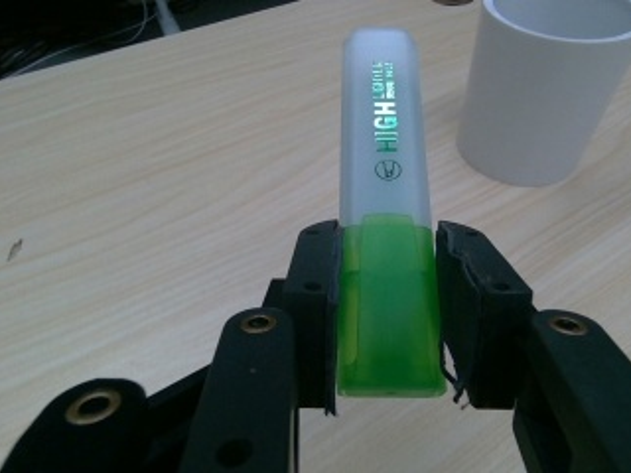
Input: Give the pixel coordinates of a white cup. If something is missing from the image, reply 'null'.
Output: [551, 83]
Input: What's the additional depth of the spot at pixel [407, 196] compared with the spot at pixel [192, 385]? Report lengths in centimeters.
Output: about 2.3 centimeters
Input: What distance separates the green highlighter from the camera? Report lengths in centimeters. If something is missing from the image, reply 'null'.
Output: about 8.9 centimeters
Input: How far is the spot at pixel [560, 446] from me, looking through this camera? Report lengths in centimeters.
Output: about 6.3 centimeters
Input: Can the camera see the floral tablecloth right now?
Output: no
